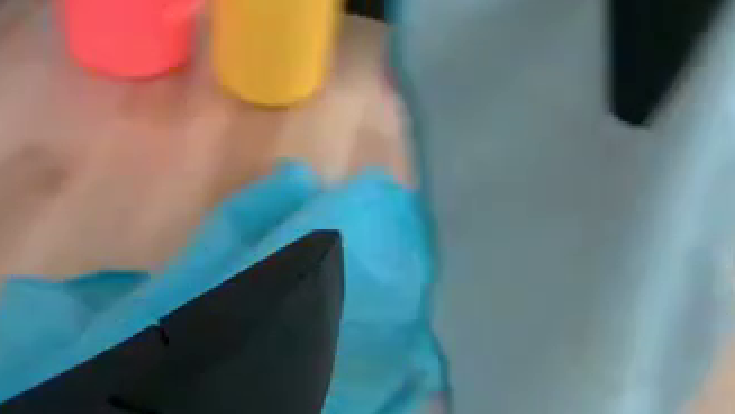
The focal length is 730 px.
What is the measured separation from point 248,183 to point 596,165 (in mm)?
272

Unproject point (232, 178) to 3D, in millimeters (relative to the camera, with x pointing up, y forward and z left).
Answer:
(16, 421, 72)

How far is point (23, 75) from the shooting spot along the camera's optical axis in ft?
1.466

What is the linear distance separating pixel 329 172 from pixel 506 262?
9.80 inches

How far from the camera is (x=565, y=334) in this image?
0.612 feet

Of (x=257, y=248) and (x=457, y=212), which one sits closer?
(x=457, y=212)

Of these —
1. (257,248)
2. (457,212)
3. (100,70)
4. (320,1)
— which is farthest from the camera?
(100,70)

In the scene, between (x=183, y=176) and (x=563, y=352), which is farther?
(x=183, y=176)

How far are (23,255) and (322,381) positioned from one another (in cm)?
31.3

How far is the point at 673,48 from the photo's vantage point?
6.21 inches

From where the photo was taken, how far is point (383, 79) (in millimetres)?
493

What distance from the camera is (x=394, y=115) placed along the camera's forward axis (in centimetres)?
47.3

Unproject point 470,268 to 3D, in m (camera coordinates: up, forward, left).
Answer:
(-0.017, 0.201, -0.029)

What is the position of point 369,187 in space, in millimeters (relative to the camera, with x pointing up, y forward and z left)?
(10, 388, -3)

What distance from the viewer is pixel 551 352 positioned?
0.621 ft

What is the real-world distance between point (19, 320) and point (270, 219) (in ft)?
0.362

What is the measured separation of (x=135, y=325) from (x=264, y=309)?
0.243 m

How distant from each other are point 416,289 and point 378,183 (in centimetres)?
7.0

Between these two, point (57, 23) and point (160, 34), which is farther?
point (57, 23)

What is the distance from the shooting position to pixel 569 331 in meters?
0.186

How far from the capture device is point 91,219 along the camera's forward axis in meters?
0.392

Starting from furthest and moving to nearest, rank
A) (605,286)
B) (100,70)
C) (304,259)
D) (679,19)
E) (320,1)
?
(100,70), (320,1), (605,286), (679,19), (304,259)

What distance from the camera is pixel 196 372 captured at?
0.070 metres
